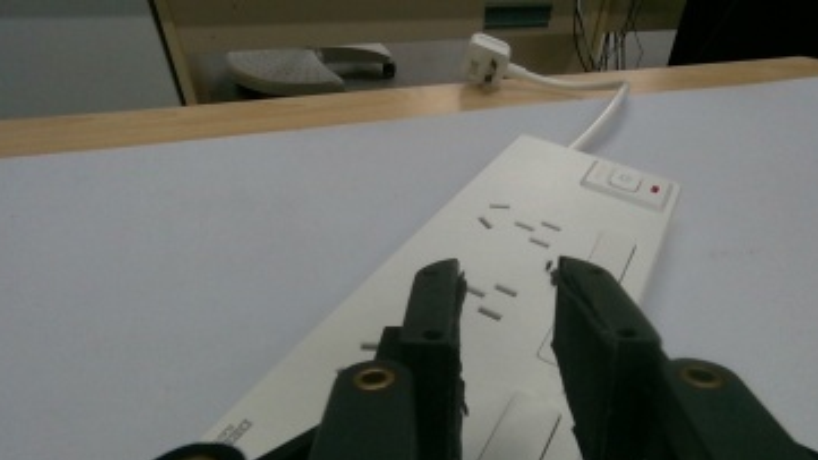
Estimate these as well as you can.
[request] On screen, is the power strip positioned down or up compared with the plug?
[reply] Down.
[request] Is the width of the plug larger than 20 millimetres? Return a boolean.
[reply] True
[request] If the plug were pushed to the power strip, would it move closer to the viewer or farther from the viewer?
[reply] Closer.
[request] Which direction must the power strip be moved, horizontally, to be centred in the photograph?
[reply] Left.
